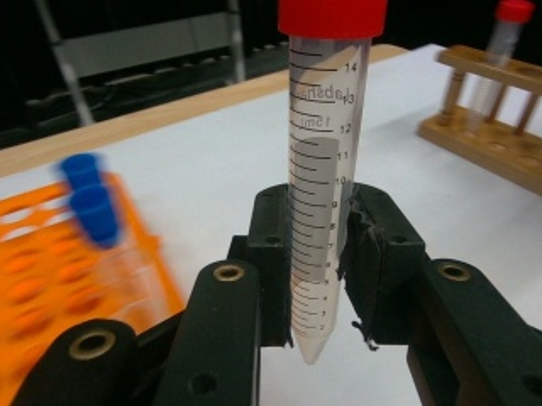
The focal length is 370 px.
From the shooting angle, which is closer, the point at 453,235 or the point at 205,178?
the point at 453,235

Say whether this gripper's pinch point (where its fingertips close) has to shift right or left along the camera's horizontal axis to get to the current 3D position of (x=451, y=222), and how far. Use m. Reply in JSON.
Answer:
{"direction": "right", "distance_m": 0.125}

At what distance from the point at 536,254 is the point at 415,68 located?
1.155 feet

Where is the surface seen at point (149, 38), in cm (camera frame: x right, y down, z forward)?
(-52.1, -71.4, 160.3)

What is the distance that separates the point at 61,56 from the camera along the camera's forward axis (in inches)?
56.33

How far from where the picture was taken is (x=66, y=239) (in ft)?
0.697

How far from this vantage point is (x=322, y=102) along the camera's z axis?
0.069 meters

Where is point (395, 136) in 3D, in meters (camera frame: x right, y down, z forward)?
(0.129, -0.069, 0.376)

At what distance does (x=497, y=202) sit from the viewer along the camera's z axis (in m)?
0.293

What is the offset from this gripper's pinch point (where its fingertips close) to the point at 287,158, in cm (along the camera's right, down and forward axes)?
(0.2, -5.1, 23.9)

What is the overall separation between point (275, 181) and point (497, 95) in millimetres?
234

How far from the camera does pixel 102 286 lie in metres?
0.184

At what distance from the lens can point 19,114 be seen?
1.457m

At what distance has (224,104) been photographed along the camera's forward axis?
1.607ft

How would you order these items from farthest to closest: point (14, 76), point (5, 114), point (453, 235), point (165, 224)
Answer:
point (5, 114) > point (14, 76) > point (165, 224) > point (453, 235)

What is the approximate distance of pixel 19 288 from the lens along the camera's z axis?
186mm

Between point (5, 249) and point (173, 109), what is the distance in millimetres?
312

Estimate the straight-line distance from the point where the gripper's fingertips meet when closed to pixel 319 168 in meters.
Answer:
0.040

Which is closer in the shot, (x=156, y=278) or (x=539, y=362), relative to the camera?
(x=539, y=362)

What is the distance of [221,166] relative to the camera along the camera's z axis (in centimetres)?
34.4

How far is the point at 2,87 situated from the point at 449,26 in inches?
61.09

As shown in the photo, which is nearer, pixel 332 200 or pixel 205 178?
pixel 332 200

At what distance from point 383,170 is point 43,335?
10.96 inches

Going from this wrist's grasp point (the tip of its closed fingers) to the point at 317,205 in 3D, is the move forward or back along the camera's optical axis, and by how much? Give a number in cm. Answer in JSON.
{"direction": "back", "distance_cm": 3.3}

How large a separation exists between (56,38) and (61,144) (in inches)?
49.28

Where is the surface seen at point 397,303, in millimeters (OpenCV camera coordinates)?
(24, 19, 69)

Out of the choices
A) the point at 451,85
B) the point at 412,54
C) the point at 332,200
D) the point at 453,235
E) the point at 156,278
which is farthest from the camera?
the point at 412,54
